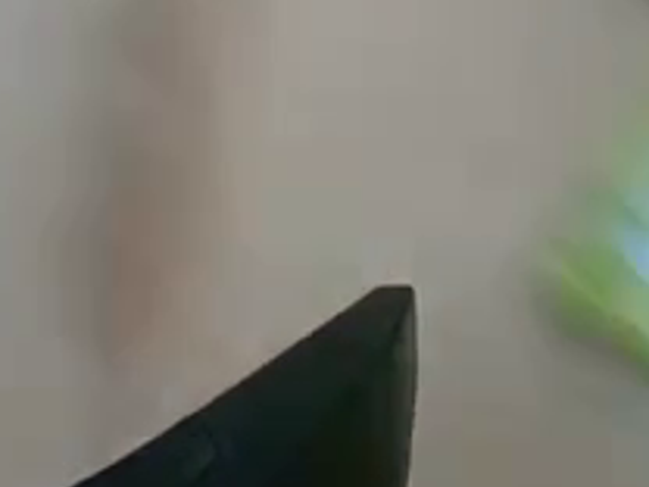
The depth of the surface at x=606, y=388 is 16 centimeters.
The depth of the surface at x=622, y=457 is 16 centimeters.
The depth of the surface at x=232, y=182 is 18 centimeters.
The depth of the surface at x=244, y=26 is 18 centimeters.
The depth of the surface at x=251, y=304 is 17 centimeters.
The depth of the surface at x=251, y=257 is 17 centimeters.
